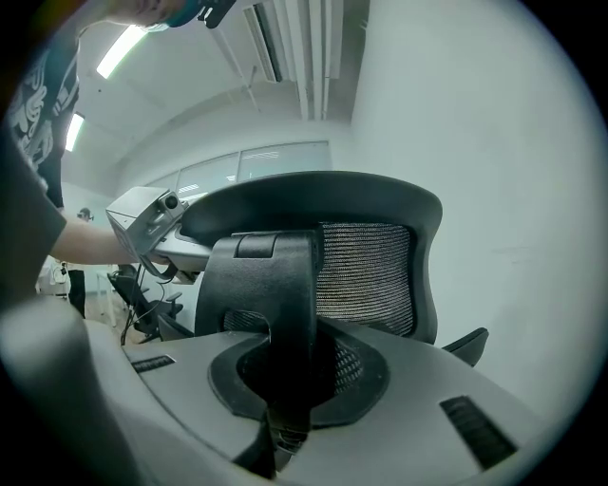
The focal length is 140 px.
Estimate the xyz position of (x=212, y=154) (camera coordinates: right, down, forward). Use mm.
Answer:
(-1226, -1157, 1543)

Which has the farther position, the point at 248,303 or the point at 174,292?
the point at 174,292

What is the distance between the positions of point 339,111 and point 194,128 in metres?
2.23

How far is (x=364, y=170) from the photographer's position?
3.771 feet

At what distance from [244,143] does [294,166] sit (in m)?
0.76

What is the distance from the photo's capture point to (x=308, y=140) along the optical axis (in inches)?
56.15

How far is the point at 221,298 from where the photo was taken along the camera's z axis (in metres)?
0.07

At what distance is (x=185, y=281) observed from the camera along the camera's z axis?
0.646 ft

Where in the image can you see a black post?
(280, 314)

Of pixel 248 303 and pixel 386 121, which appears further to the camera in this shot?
pixel 386 121

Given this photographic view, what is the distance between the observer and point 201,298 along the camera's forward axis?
0.250ft

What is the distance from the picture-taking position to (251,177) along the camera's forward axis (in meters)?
1.47

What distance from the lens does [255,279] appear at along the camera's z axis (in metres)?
0.08

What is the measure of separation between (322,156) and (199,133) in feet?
6.46

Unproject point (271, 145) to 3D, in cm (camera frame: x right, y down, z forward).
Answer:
(-38.8, -111.1, 146.6)

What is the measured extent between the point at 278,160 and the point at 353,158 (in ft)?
2.67

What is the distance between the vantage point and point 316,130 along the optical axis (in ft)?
4.67
